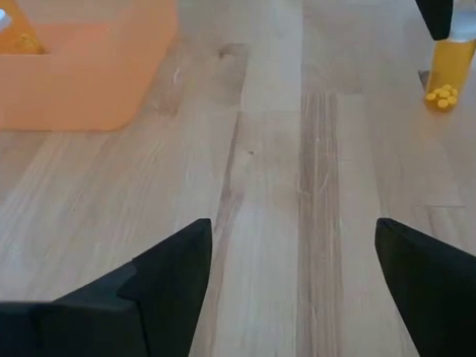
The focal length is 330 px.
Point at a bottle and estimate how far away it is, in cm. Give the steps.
Position in the image: (456, 48)
Endpoints: (434, 52), (470, 65)
Apparent size = √((470 - 434)² + (65 - 52)²) = 38 px
Real size ≈ 2.3 cm
Depth = focal length · real size / apparent size = 330 · 2.3 / 38 = 20.0 cm
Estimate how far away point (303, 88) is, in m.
0.261
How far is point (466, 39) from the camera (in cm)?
19.3
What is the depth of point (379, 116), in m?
0.236
